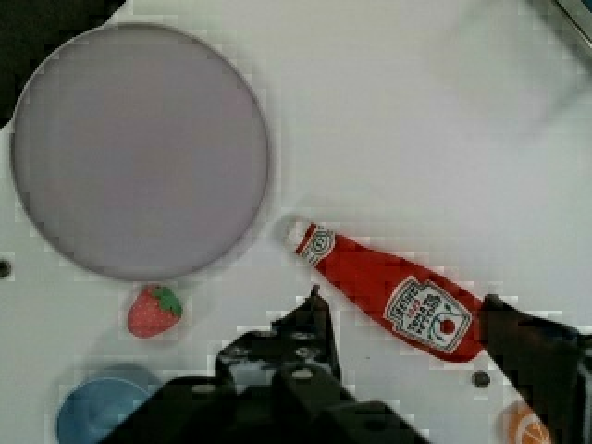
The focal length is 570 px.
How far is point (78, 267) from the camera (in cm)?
55.2
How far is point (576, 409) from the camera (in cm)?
12.5
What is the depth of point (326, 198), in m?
0.56
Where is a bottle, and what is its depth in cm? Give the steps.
Pixel: (407, 296)
Edge pixels: (371, 316), (401, 257)
Span in the image = √((401 − 371)² + (316 − 257)²) = 66 px
Actual span ≈ 6.2 cm
Depth = focal length × actual span / span in the image = 570 × 6.2 / 66 = 53.5 cm
